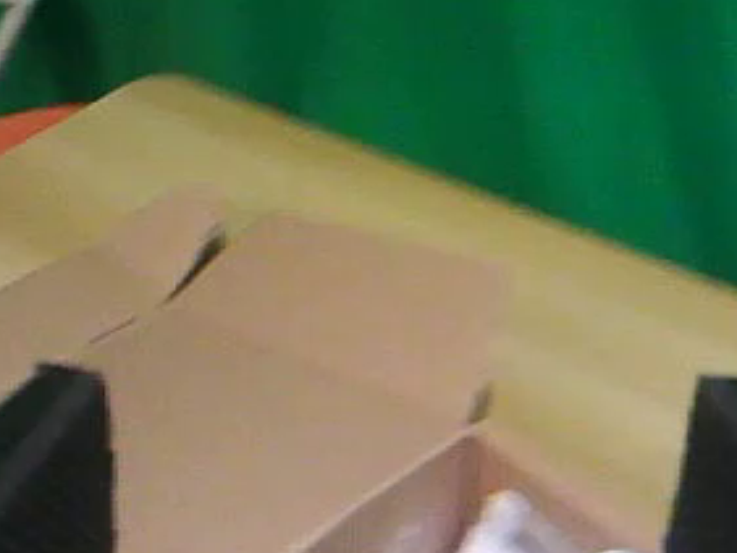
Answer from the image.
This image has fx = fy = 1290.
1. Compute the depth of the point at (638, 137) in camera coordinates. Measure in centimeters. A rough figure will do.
102 centimeters
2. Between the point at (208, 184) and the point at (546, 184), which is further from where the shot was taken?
The point at (546, 184)
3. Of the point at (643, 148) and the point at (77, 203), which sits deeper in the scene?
The point at (643, 148)
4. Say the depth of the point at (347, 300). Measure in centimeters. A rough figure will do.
63 centimeters
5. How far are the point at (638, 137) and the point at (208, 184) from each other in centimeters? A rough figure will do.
37 centimeters
